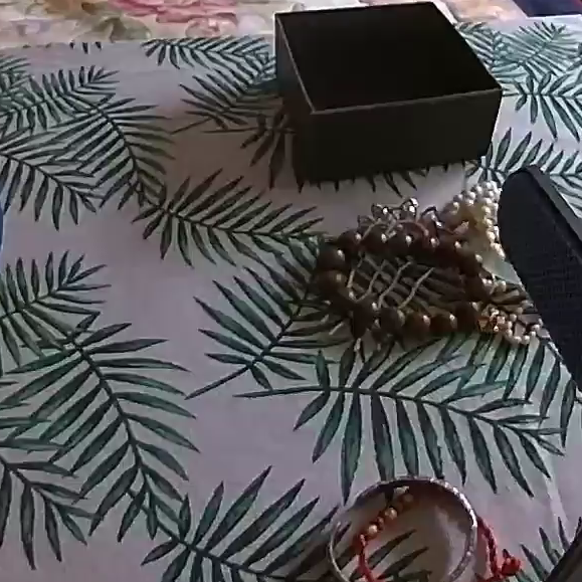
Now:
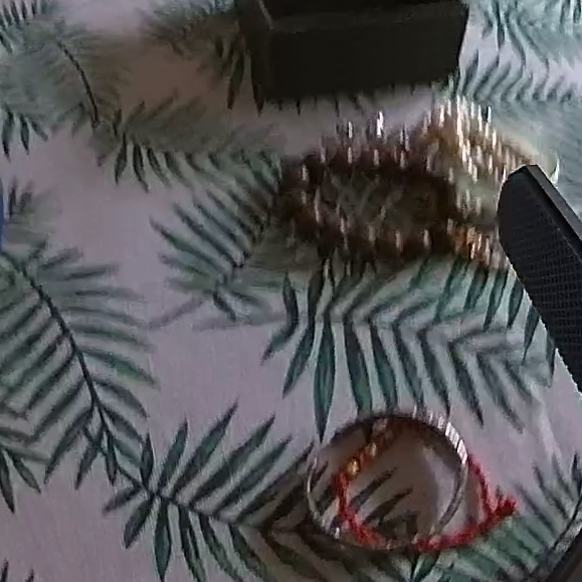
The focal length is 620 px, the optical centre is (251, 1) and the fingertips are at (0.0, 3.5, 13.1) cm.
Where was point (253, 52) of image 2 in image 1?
[294, 131]
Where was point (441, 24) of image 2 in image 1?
[475, 105]
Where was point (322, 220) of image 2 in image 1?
[355, 298]
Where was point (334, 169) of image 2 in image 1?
[368, 248]
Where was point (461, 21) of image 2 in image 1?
[495, 100]
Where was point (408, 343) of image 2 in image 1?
[430, 415]
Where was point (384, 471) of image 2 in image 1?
[402, 532]
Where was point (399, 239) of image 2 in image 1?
[427, 318]
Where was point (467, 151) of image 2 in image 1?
[495, 229]
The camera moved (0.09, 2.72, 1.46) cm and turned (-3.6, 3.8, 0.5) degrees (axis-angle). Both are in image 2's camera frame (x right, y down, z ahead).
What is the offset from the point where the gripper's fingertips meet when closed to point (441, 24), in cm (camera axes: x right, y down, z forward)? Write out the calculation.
Same point in image 1: (475, 105)
Lens distortion: too large to triangulate
Depth: about 36.1 cm
Right of the camera: about 11.5 cm
Down from the camera: about 1.4 cm
From the fingertips = (right, down, depth) - fingertips = (11.5, 1.4, 36.1) - (0.0, 3.5, 13.1) = (11.5, -2.1, 23.0) cm
Between the fingers? no
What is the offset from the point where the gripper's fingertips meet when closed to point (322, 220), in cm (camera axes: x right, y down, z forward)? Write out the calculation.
Same point in image 1: (355, 298)
Lens distortion: too large to triangulate
Depth: about 28.0 cm
Right of the camera: about 3.4 cm
Down from the camera: about 10.4 cm
From the fingertips = (right, down, depth) - fingertips = (3.4, 10.4, 28.0) - (0.0, 3.5, 13.1) = (3.4, 6.9, 14.9) cm
Between the fingers? no
